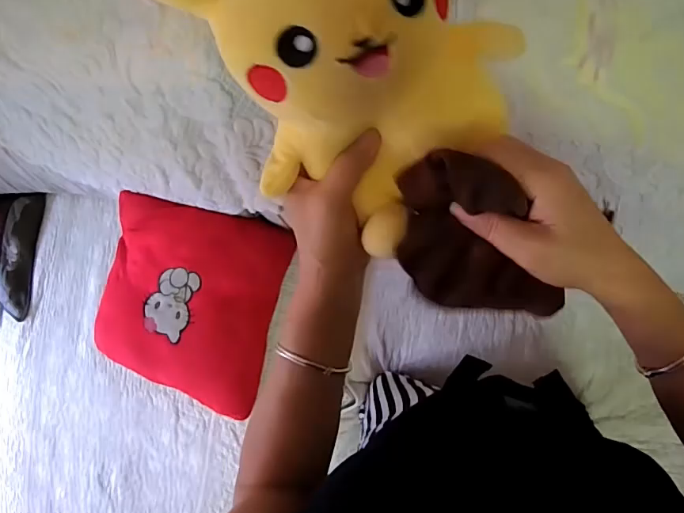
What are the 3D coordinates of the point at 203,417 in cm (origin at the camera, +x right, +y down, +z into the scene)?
(-28.2, 32.8, 92.5)

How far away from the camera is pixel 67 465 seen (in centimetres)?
95.4

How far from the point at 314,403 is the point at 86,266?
2.794 feet

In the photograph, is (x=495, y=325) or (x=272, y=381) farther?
(x=495, y=325)

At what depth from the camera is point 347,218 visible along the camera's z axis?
1.092 feet

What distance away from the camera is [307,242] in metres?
0.341

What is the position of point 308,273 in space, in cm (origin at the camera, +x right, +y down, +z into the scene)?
(-2.4, 1.2, 34.5)

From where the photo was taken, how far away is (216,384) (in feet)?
2.763

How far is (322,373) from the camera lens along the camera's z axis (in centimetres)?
37.0

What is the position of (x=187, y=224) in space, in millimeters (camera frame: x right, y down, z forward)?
(-289, -58, 878)

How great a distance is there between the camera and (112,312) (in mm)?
904

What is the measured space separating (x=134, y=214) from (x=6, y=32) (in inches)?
17.72

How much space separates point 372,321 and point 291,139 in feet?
2.191

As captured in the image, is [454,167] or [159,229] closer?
[454,167]

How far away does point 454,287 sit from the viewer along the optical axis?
0.314m

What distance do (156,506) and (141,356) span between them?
34.3cm

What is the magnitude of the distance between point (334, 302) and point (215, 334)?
0.539 metres

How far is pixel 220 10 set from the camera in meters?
0.249

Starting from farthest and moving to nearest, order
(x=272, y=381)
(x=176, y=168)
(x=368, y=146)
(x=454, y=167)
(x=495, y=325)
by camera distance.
(x=495, y=325) > (x=176, y=168) > (x=272, y=381) > (x=368, y=146) > (x=454, y=167)

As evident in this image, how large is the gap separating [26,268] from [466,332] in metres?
1.028

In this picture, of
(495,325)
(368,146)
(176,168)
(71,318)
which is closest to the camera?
(368,146)

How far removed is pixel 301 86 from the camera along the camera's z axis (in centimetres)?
26.1

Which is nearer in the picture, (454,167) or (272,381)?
(454,167)
